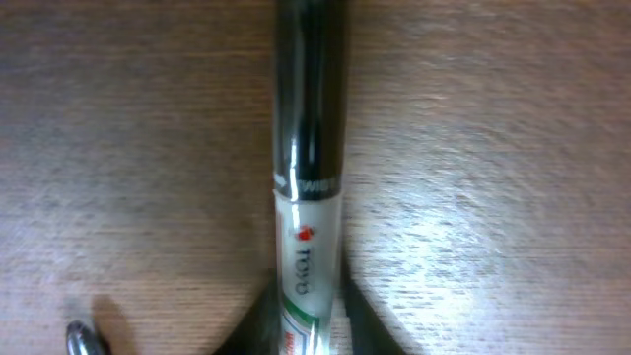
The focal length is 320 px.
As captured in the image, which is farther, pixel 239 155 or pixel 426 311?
pixel 426 311

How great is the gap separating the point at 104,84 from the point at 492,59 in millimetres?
85

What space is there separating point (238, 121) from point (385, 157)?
0.036m

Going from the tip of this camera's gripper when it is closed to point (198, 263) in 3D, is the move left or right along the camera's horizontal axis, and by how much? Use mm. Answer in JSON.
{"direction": "left", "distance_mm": 33}

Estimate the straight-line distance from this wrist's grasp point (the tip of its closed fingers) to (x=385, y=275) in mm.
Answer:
23

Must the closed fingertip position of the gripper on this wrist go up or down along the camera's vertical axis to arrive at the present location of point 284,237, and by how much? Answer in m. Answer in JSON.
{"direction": "up", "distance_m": 0.021}

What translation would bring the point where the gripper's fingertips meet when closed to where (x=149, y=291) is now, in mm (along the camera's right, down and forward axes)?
(-50, 0, 3)

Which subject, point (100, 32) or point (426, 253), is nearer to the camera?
point (100, 32)

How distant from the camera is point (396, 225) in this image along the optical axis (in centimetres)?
8.7

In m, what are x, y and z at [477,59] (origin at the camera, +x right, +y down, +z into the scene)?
(0.035, -0.025, 0.068)

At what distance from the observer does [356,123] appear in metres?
0.074

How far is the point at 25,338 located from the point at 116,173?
78 millimetres

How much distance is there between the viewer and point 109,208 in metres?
0.084

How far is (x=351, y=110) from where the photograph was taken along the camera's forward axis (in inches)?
2.87

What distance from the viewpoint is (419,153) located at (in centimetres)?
7.8

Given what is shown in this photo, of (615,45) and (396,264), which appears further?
(396,264)

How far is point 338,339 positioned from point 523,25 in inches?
3.71

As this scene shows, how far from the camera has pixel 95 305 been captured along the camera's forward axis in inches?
3.93

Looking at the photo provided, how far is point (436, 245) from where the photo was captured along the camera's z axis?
9.0cm

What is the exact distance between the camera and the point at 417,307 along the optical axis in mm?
101

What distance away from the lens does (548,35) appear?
6.6 cm

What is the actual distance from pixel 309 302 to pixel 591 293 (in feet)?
0.298

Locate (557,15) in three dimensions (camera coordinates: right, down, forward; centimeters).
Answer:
(5.0, -3.3, 6.4)

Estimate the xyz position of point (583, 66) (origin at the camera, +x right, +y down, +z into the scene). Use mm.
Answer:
(59, -24, 69)
